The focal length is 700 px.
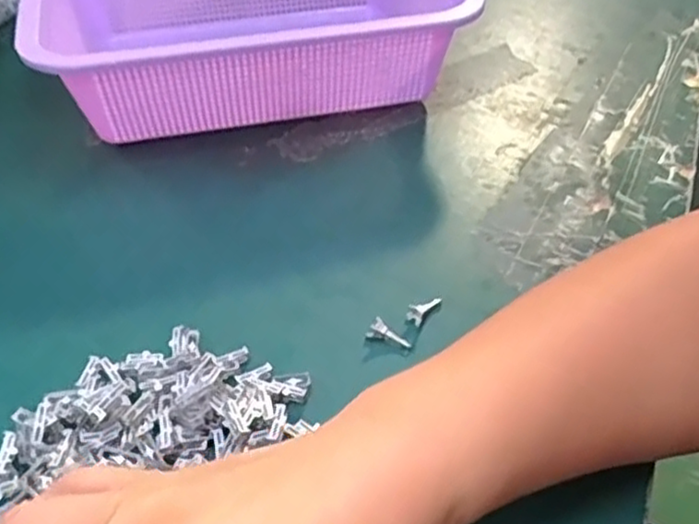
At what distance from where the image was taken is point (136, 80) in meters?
0.386

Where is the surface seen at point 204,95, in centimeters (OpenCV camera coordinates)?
(-8.4, -9.7, 41.1)

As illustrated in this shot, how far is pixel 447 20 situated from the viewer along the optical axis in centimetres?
39.7

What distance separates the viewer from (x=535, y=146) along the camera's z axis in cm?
42.9

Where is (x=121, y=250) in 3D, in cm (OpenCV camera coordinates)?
(-12.0, -0.6, 37.1)

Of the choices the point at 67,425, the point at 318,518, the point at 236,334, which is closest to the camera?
the point at 318,518

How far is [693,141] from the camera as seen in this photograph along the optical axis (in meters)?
0.439

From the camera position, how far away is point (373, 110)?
454 millimetres

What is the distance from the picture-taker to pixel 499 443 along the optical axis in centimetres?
21.4

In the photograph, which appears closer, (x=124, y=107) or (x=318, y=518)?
(x=318, y=518)

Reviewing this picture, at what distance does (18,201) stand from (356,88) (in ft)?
0.682

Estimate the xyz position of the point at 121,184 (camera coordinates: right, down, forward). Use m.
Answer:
(-0.132, -0.045, 0.410)

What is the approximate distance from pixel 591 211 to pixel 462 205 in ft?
0.234

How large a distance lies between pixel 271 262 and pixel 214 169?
0.089 meters

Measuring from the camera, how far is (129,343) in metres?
0.322

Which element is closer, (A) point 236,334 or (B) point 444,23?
(A) point 236,334

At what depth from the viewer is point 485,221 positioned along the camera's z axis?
0.381 meters

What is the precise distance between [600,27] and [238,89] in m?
0.294

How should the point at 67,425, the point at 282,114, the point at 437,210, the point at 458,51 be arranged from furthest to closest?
the point at 458,51, the point at 282,114, the point at 437,210, the point at 67,425

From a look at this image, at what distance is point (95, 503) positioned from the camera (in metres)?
0.197

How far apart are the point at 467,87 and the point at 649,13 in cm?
18.4

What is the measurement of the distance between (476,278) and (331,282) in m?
0.073

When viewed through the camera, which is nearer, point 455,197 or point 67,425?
point 67,425
